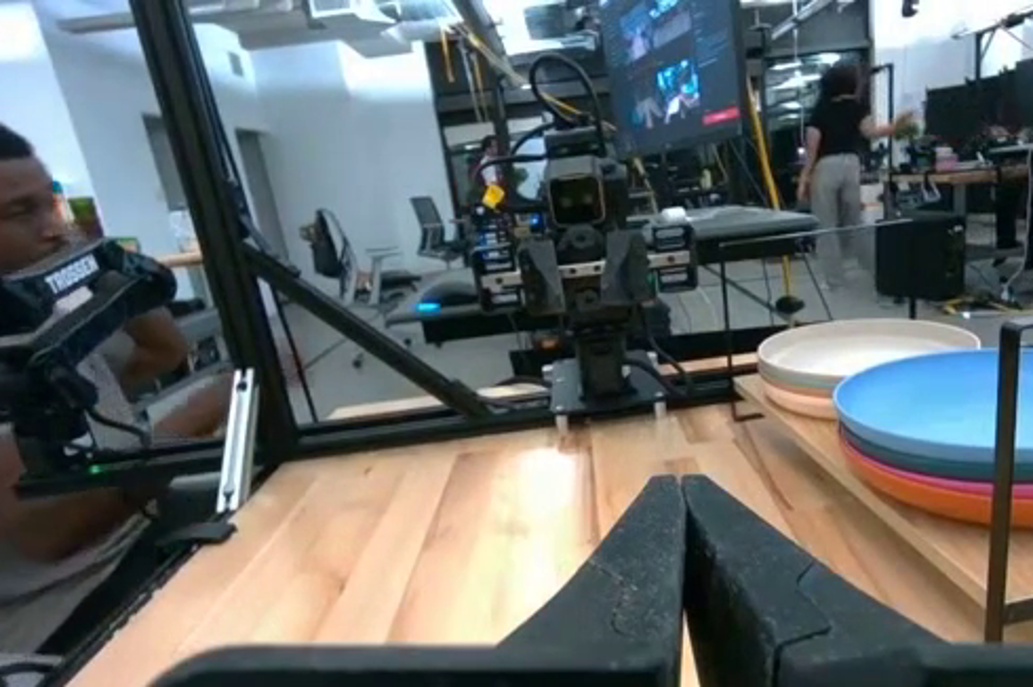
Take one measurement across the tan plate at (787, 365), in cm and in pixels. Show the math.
Actual size ≈ 19.1 cm
Edge pixels: (759, 370), (964, 329)
Apparent size = sqrt((964 - 759)^2 + (370 - 329)^2) = 209 px
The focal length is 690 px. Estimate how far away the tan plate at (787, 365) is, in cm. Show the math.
Depth = focal length * actual size / apparent size = 690 * 19.1 / 209 = 63.1 cm
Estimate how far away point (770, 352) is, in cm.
62.8
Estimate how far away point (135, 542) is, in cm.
60.8
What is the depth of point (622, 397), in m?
0.738
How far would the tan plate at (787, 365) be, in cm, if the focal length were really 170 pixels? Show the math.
Depth = focal length * actual size / apparent size = 170 * 19.1 / 209 = 15.5 cm
